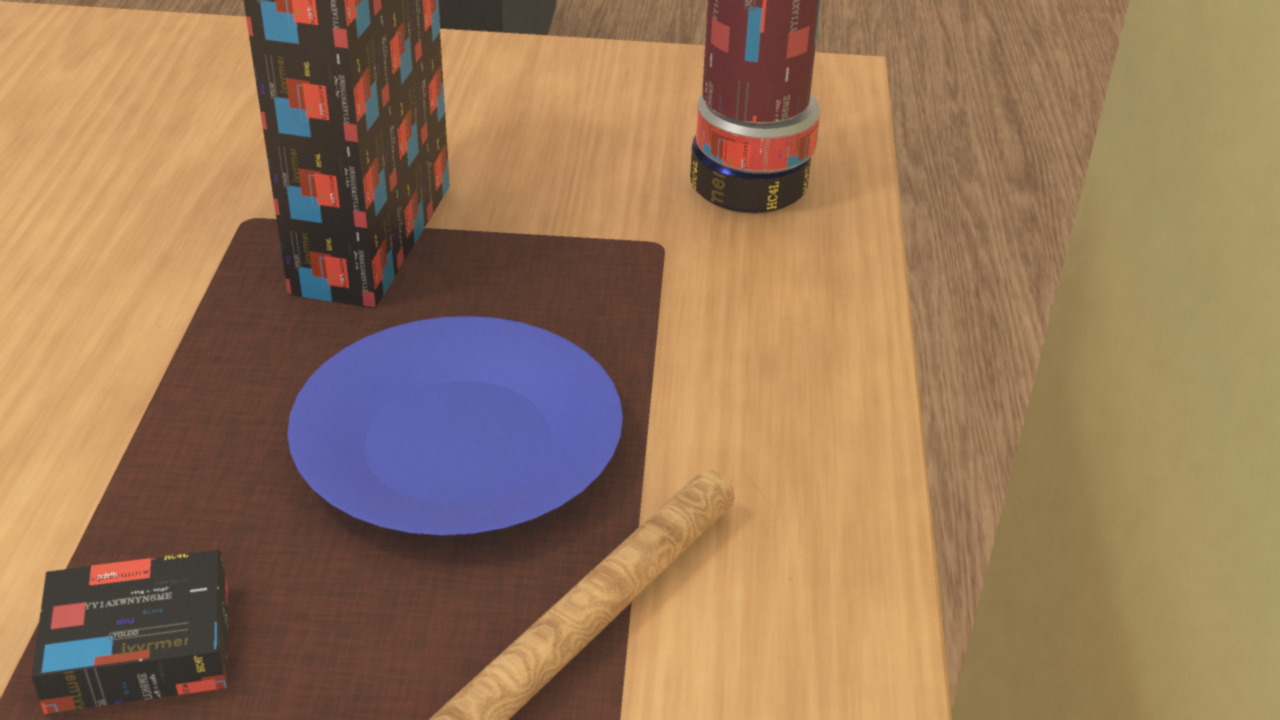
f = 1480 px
The plate at (455,425) and the box at (131,631): which is further from the camera? -> The plate
Which one is closer to the lens, point (600,459) or point (94,80), in this image? -> Point (600,459)
What distance separates point (58,610) from the camera, in cm? -> Approx. 70.2 centimetres
How far from the box at (131,631) is point (481,367), in cm? -> Approx. 26.9 centimetres
Of point (1034,58) and point (786,83), which is a longer way from the camera? -> Point (1034,58)
What is the distance between the camera and point (481,367), in cm? -> Approx. 88.6 centimetres
distance the plate at (455,425) and point (94,80)
Report lengths in cm. -> Approx. 51.9 centimetres
